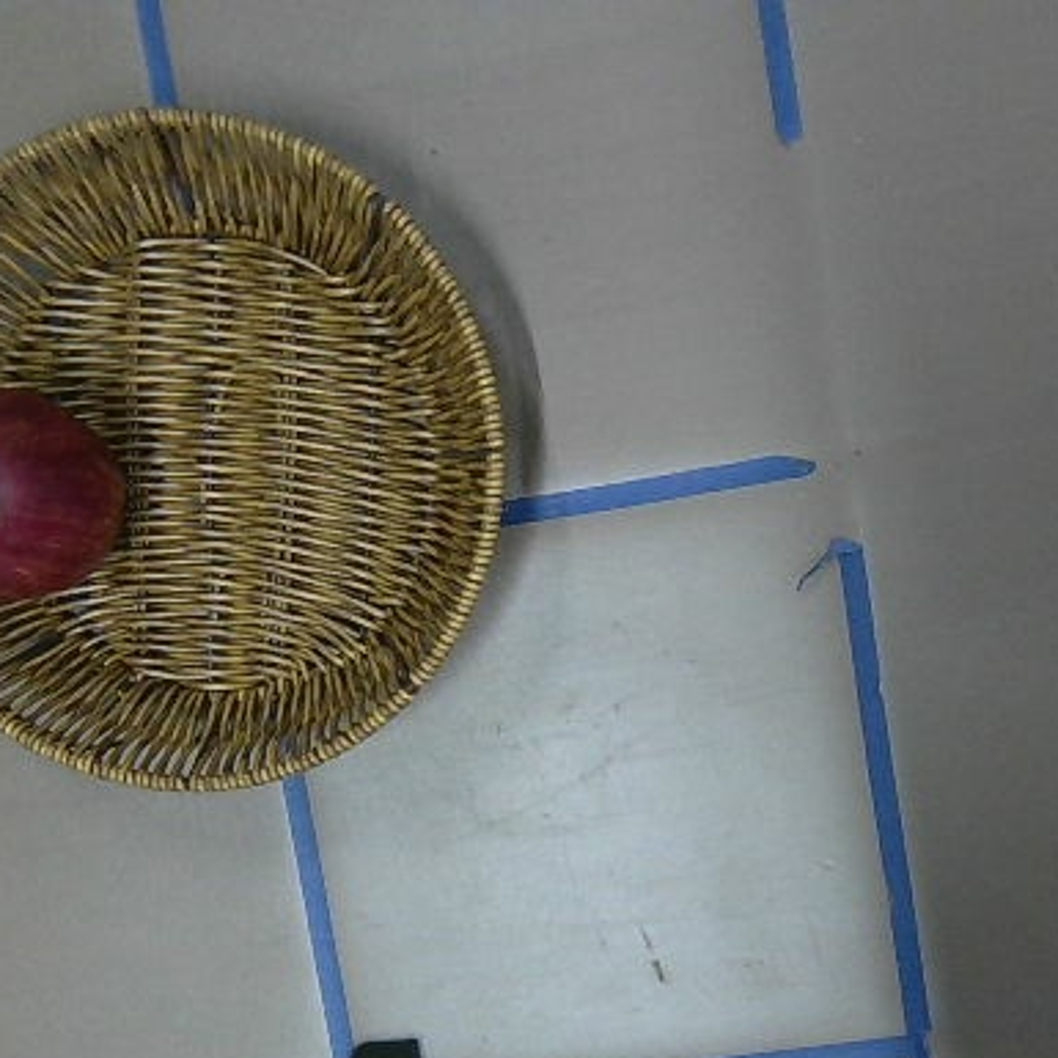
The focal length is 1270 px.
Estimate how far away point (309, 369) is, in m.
0.502
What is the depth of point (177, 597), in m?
0.513
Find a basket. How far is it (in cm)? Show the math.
Position in the image: (177, 273)
Opposite edges: (179, 111), (179, 787)
Span in the image = 787 - 111 = 676 px
True span ≈ 24.9 cm
Depth = focal length · true span / span in the image = 1270 · 24.9 / 676 = 46.8 cm
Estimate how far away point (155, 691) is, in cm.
51.5
